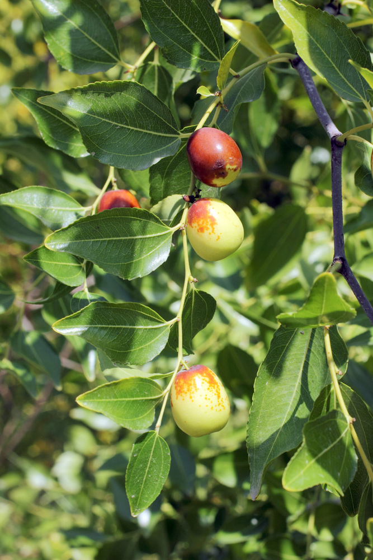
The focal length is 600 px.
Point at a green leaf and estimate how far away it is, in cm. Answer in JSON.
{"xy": [287, 393], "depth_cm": 22.8}
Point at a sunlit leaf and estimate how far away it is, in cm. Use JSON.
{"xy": [120, 122], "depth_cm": 22.5}
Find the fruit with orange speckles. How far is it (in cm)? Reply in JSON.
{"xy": [199, 401], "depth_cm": 21.8}
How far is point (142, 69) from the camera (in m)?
0.28
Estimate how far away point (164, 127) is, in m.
0.23
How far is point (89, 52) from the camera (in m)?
0.27
